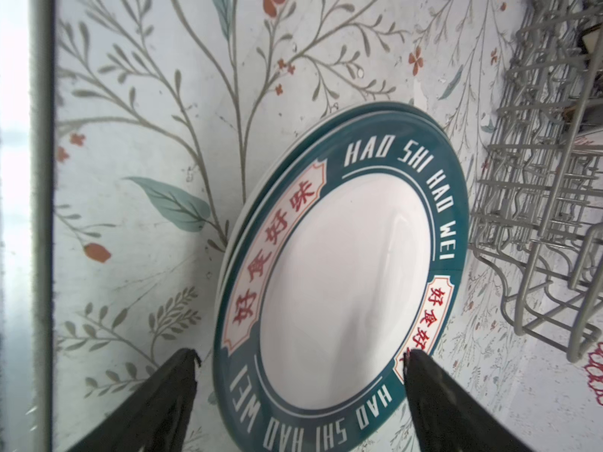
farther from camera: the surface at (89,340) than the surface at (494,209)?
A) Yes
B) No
B) No
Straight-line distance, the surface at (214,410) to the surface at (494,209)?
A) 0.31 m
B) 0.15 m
A) 0.31 m
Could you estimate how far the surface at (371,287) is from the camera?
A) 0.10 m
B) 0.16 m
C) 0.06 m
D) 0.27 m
B) 0.16 m
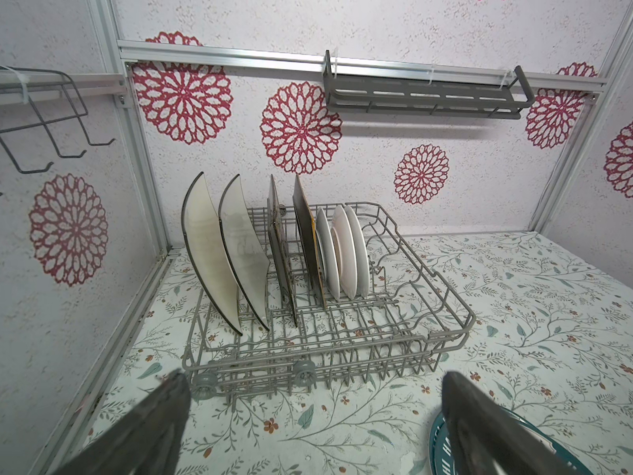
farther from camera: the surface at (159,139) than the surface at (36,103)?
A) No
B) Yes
B) Yes
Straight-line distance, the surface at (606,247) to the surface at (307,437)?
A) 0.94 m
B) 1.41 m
A) 0.94 m
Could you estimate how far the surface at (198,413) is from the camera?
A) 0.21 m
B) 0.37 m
B) 0.37 m
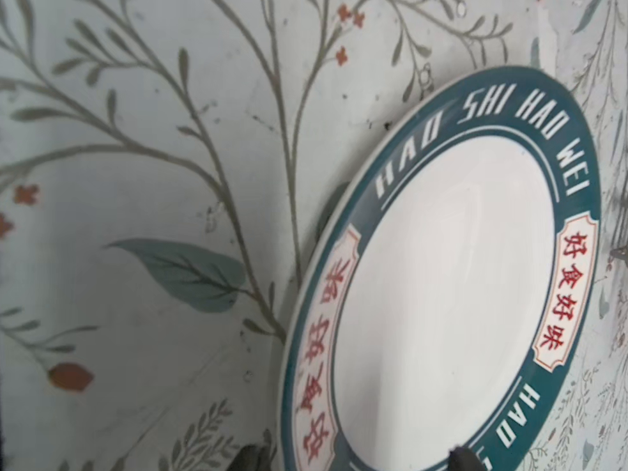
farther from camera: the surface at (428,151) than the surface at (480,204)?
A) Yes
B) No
B) No
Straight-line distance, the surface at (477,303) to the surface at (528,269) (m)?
0.04 m
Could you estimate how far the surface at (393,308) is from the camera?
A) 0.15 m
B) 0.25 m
A) 0.15 m
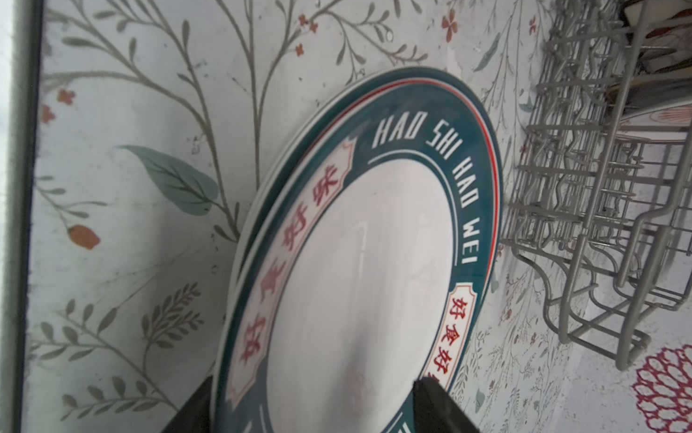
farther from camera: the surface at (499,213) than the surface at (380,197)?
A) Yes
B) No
A) Yes
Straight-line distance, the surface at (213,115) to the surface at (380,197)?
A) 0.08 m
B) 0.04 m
A) 0.08 m
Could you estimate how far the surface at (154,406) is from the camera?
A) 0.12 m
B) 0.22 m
A) 0.12 m
